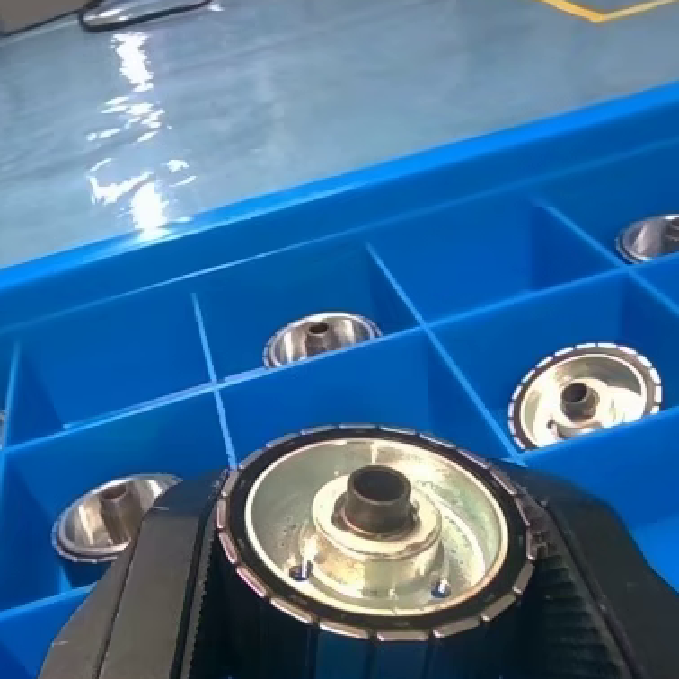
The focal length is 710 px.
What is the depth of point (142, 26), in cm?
73.5
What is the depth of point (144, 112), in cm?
51.5
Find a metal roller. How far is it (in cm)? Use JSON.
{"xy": [363, 516], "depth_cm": 7.5}
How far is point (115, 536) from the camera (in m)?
0.173
